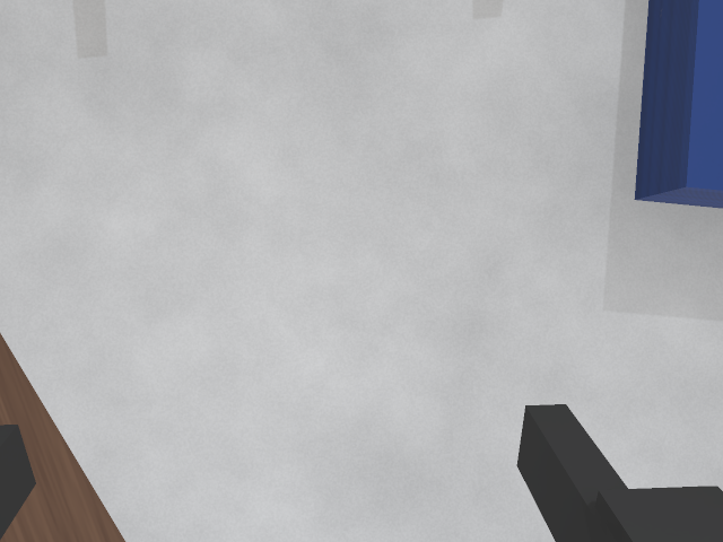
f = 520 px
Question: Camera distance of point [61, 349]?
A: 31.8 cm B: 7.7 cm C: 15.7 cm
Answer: C

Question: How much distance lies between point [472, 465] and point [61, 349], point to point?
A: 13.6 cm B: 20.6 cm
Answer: A

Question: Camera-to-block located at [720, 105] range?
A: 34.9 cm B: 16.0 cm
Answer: B

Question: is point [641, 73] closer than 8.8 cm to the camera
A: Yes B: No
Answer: B

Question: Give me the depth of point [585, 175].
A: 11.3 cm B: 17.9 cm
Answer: B

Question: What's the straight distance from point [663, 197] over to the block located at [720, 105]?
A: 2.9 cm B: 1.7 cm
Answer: A

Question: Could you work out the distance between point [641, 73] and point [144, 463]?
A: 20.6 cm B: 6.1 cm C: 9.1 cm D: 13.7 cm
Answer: A

